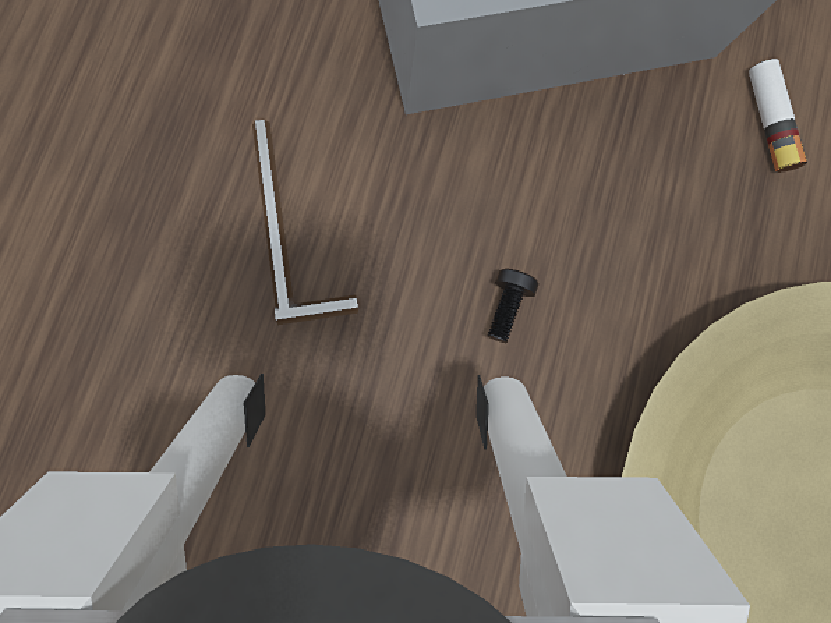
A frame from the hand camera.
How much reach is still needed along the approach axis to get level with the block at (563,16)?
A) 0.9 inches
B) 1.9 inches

B

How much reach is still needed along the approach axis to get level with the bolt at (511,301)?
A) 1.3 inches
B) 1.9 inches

B

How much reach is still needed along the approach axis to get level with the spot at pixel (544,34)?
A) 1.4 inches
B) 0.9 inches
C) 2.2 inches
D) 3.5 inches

C

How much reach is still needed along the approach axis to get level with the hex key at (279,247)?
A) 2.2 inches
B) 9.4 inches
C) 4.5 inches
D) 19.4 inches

A

